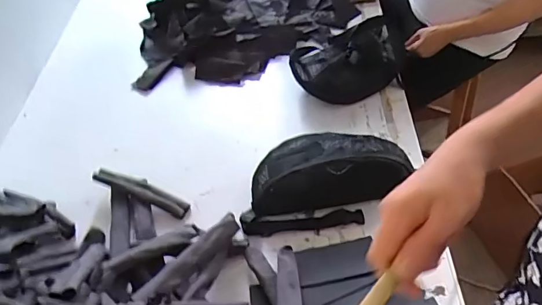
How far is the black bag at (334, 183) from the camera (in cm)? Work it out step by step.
Edge pixels: (251, 188), (414, 169)
Real span ≈ 28.5 cm
Span in the image = √((414 - 251)² + (188 - 169)²) = 164 px
Focal length ≈ 450 px
Distance = focal length × real span / span in the image = 450 × 28.5 / 164 = 78.2 cm
